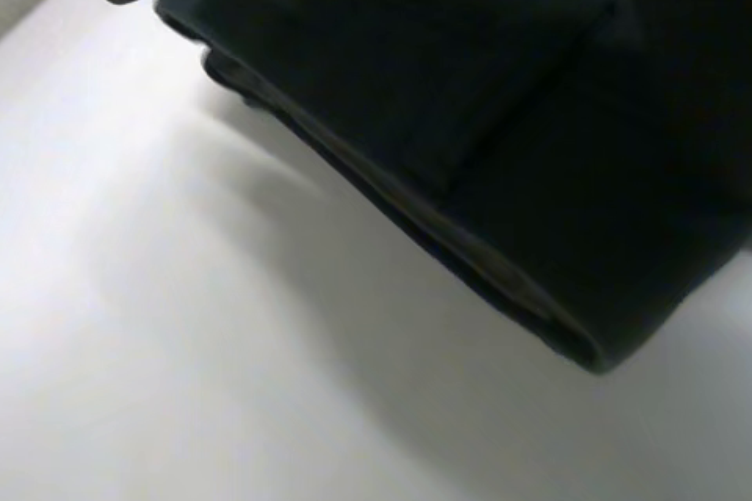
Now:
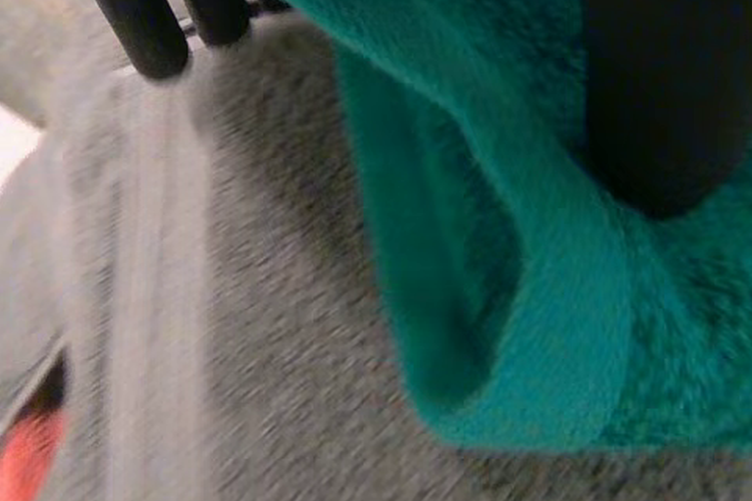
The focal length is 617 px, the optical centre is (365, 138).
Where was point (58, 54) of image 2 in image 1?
out of view
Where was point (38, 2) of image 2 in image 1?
out of view
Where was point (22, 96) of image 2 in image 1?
out of view
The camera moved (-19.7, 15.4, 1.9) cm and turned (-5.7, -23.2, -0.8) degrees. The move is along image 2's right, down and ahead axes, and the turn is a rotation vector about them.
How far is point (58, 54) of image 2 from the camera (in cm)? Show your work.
Same point in image 1: out of view, so can't triangulate
Estimated depth ≈ 55.9 cm
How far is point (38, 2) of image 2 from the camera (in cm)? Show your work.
Same point in image 1: out of view, so can't triangulate
Estimated depth ≈ 53.9 cm
